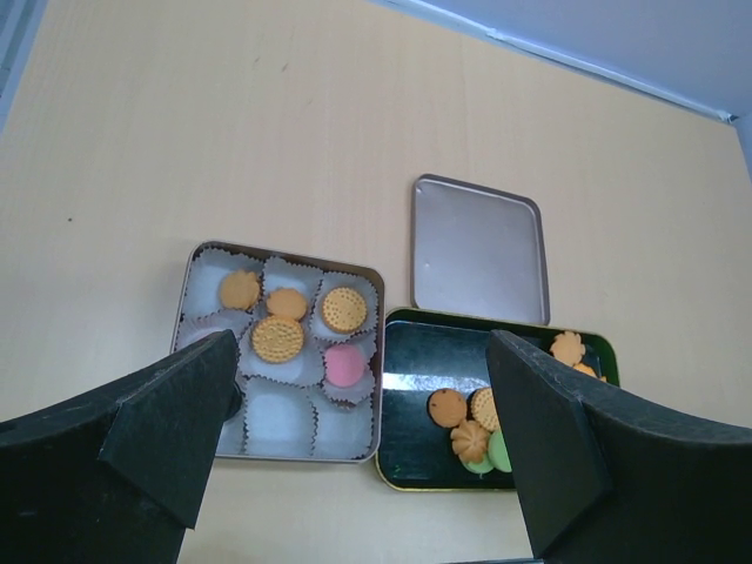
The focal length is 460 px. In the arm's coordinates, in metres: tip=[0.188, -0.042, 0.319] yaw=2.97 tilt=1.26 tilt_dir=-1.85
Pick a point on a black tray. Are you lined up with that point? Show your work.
Black tray: pixel (435, 349)
Where the gripper would land if lowered straight down: (267, 413)
Gap right in the picture ≈ 0.175 m
Gap up in the picture ≈ 0.073 m
Picture right, in the arm's axes = (cos(yaw), sin(yaw)) = (cos(2.97), sin(2.97)) = (-0.985, 0.171)
Picture up, in the arm's axes = (-sin(yaw), cos(yaw)) = (-0.171, -0.985)
Move = gap right × picture right + gap up × picture up = 0.175 × (-0.985, 0.171) + 0.073 × (-0.171, -0.985) = (-0.185, -0.042) m
Target = tip + move = (0.188, -0.042) + (-0.185, -0.042) = (0.003, -0.084) m
Distance to move = √((-0.185)² + (-0.042)²) = 0.190 m
Lined up (within 0.02 m)? 0.190 ≥ 0.02, so no
